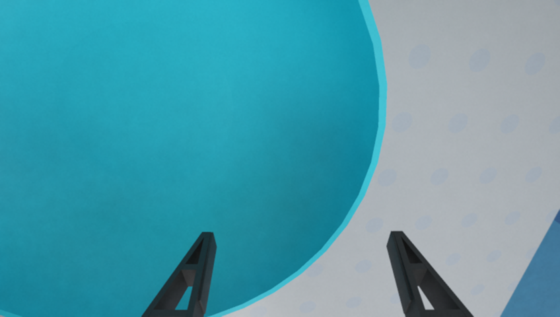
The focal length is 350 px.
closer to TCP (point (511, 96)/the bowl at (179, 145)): The bowl
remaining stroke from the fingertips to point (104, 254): 1.5 cm
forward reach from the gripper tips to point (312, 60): 5.5 cm
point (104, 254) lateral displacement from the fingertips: Left by 9.3 cm
